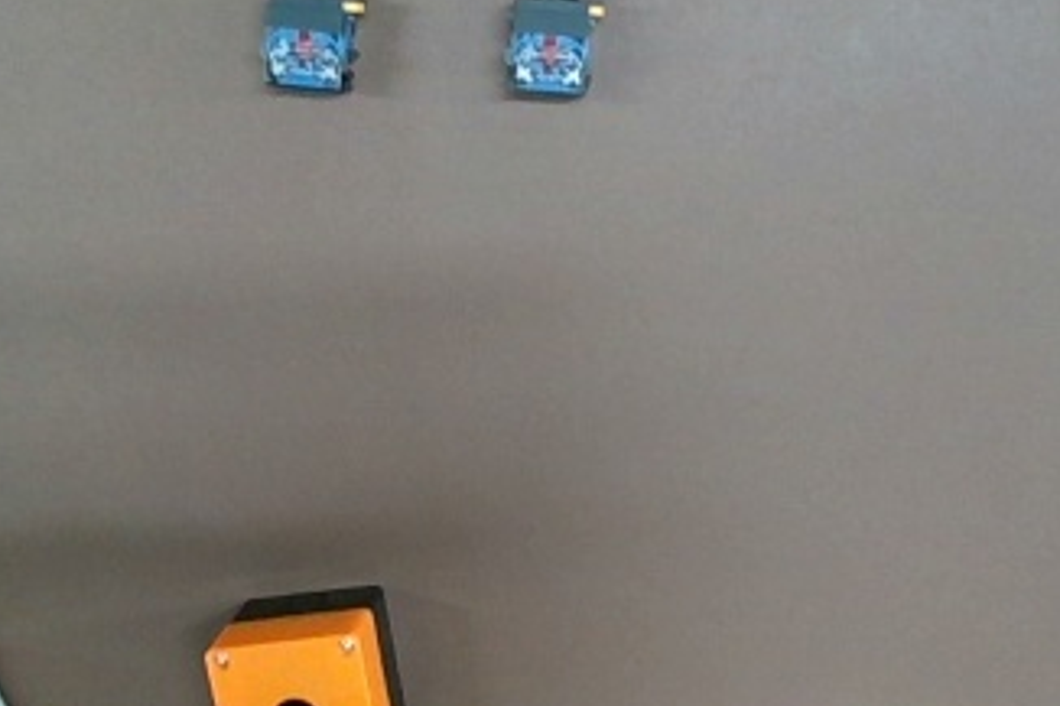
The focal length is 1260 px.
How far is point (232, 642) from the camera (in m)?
0.58
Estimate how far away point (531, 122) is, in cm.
57.1
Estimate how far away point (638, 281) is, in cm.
59.0
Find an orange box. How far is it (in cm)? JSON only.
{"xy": [304, 671], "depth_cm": 57.4}
